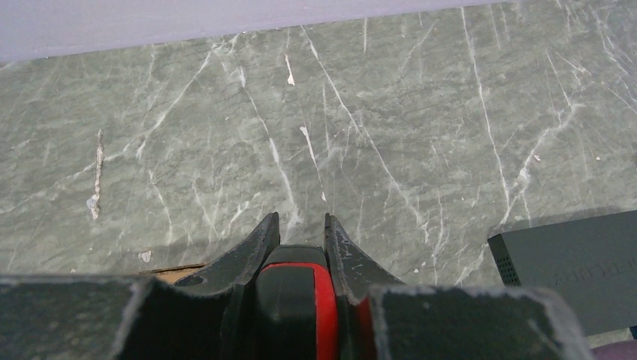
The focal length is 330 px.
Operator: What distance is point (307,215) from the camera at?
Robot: About 0.33 m.
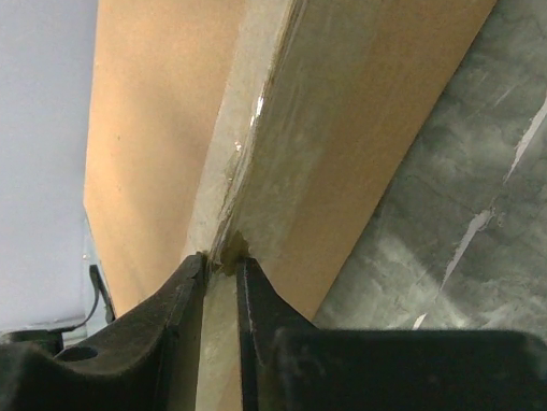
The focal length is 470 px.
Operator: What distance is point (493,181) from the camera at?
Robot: About 0.13 m.
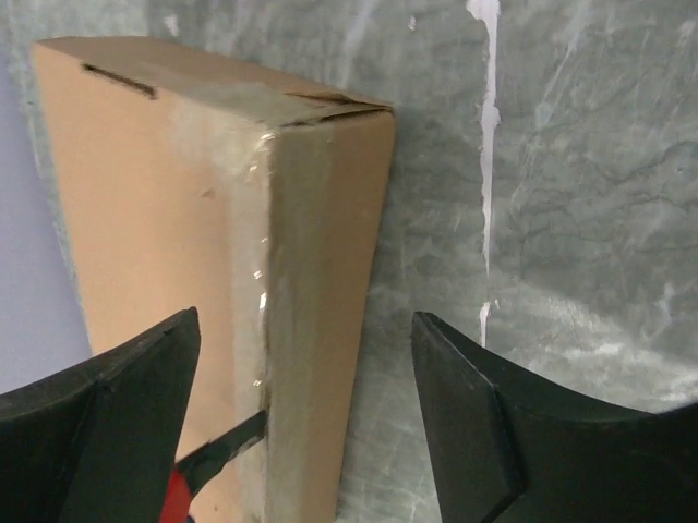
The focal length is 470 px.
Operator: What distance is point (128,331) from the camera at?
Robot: About 0.26 m.
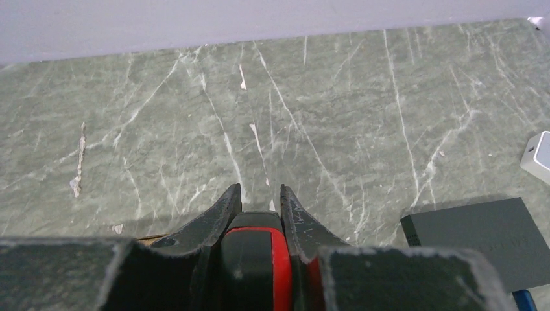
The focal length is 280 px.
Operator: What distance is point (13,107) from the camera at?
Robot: About 0.37 m.
